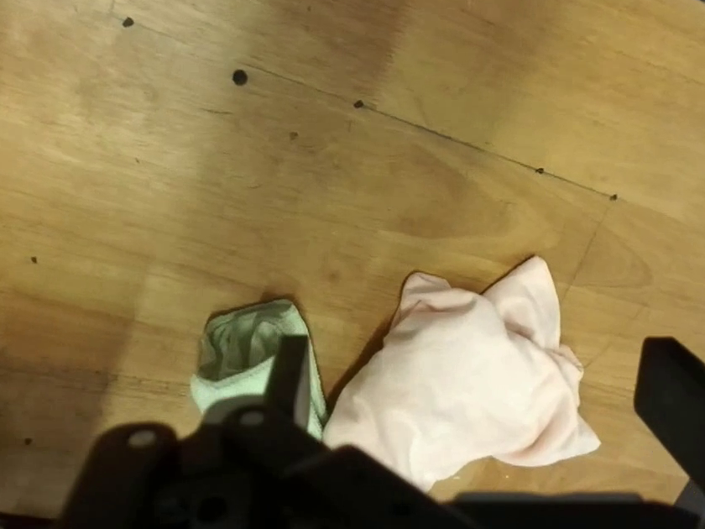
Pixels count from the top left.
Can you tell if the spot at (506, 308) is closer to the camera than the spot at (540, 524)? (yes/no) No.
From where this photo was taken, how far away is the spot at (16, 185)? 38.7 centimetres.
Between the spot at (635, 164) and the spot at (641, 405), what's closest to the camera? The spot at (641, 405).
Distance of the spot at (45, 185) from camera < 90 centimetres? (yes/no) Yes.
How far do you reckon the spot at (641, 405) is from the spot at (184, 476)? 11.6 centimetres.
What is the depth value of the spot at (184, 476)? 10.9 centimetres.
